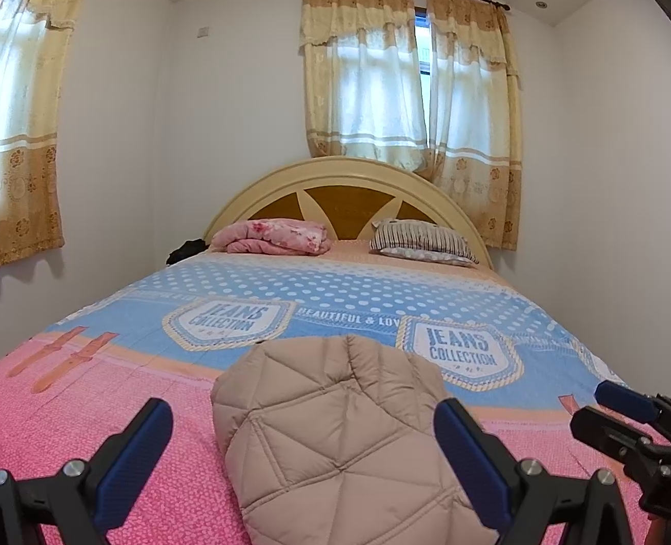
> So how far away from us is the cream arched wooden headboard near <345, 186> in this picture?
182 cm
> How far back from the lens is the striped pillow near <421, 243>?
160 cm
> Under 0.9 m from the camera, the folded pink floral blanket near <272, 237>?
No
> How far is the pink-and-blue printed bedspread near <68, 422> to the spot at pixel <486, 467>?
49 cm
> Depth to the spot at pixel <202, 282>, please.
96 cm
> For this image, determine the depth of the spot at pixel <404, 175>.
178 cm
